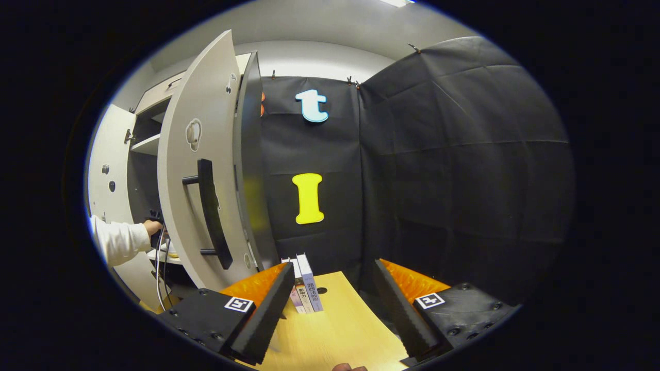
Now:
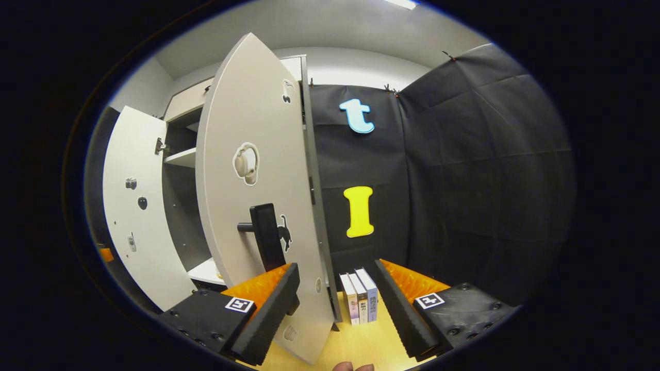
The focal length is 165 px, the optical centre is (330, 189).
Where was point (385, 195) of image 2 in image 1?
[336, 183]
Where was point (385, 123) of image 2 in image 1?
[342, 113]
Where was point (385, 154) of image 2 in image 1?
[338, 143]
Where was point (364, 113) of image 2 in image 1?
[319, 103]
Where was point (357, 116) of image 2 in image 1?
[312, 105]
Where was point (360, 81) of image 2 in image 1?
[324, 73]
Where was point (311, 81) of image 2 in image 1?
[273, 73]
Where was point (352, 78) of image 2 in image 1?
[315, 70]
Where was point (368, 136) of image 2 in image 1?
[322, 125]
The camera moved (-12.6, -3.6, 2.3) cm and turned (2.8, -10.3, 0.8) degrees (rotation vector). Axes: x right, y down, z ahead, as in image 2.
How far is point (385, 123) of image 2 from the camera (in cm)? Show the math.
Match in image 1: (342, 113)
Lens distortion: too large to triangulate
Depth: about 103.7 cm
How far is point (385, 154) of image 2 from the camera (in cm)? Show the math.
Match in image 1: (338, 143)
Lens distortion: too large to triangulate
Depth: about 101.7 cm
